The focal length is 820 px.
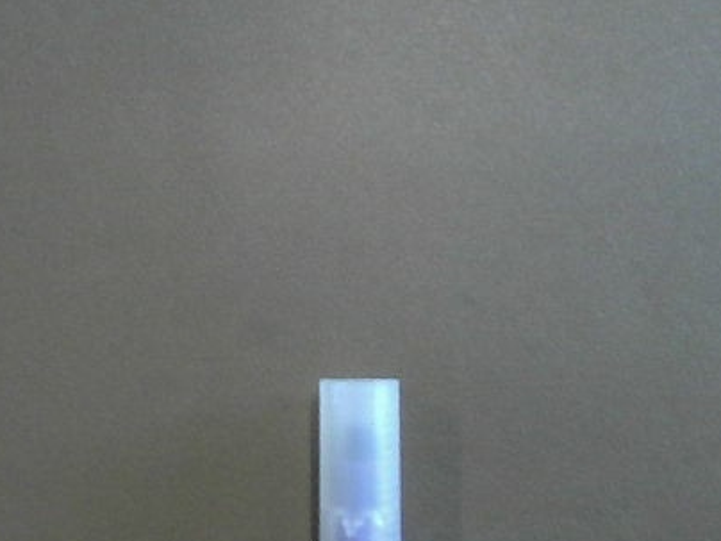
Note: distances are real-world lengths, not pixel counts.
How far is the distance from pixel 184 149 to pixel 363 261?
0.04 metres

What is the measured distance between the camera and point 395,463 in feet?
0.53

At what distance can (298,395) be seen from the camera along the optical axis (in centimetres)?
17.0

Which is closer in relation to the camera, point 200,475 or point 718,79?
point 200,475

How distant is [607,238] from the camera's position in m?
0.18

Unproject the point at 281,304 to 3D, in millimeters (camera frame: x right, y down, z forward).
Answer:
(-17, 7, 172)

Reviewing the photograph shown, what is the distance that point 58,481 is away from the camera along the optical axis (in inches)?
6.42

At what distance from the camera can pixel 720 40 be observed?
18.8 cm

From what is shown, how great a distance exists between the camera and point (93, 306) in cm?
16.8

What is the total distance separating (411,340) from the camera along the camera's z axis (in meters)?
0.17

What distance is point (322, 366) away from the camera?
171 millimetres

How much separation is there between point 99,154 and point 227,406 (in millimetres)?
60

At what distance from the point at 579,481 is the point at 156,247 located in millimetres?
100

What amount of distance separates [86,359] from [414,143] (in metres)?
0.08

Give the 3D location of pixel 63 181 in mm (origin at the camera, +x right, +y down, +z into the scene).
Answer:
(-63, -19, 171)

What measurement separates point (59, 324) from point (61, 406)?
17 mm

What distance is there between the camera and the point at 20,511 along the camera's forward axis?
16.2 centimetres

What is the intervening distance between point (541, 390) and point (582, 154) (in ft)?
0.17

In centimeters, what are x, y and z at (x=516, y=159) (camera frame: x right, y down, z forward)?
(3.3, -2.4, 18.0)
